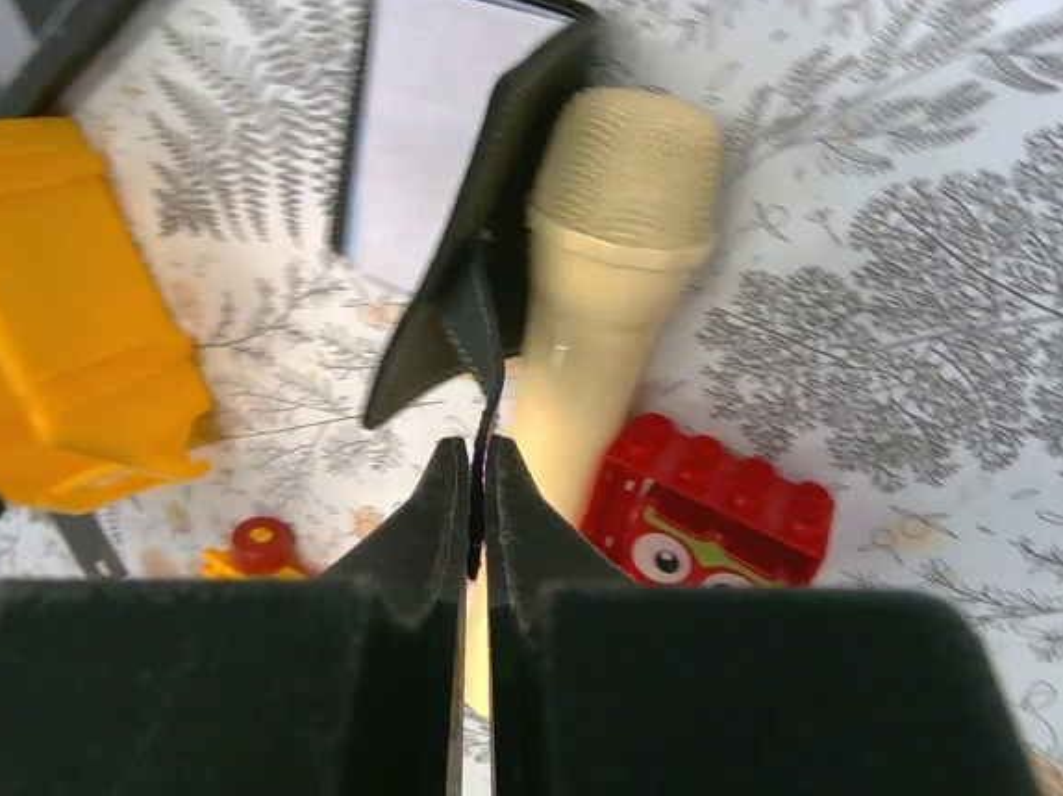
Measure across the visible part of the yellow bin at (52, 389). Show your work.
True span ≈ 18.9 cm
Opposite edges: (52, 119), (52, 508)
Span in pixels = 508 - 119 = 389 px
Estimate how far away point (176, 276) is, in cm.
32.8
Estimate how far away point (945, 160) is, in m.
0.17
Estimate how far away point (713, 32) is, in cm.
18.9
